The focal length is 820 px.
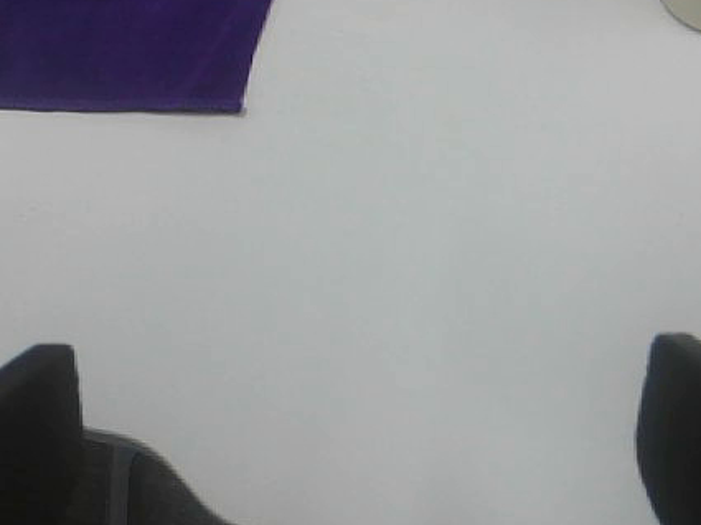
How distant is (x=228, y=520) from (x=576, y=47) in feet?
0.97

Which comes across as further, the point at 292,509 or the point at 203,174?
the point at 203,174

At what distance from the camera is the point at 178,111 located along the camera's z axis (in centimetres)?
42.7

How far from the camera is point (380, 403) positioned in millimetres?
355

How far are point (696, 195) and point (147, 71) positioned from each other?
28.8 cm

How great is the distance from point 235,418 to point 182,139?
0.485 ft

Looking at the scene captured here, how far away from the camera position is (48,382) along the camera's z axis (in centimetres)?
10.9

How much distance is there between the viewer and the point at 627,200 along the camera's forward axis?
39.8 centimetres

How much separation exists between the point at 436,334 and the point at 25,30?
28.4 centimetres

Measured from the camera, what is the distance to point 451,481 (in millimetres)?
341

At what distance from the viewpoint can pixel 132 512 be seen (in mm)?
1104

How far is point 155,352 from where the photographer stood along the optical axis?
14.46 inches

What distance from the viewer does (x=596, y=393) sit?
1.168 ft

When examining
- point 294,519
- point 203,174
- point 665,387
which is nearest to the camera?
point 665,387

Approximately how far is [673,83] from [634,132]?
0.04 metres

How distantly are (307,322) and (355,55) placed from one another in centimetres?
15.7

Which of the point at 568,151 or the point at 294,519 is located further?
the point at 568,151

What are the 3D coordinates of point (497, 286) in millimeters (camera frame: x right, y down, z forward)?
(67, 11, 379)

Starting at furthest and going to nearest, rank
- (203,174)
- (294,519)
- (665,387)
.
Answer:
(203,174) → (294,519) → (665,387)

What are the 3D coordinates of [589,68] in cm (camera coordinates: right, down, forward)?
(12.8, -10.4, 43.5)

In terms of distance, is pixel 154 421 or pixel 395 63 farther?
pixel 395 63

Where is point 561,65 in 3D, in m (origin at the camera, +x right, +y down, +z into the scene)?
(0.113, -0.106, 0.436)

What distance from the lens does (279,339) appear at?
36.9 centimetres
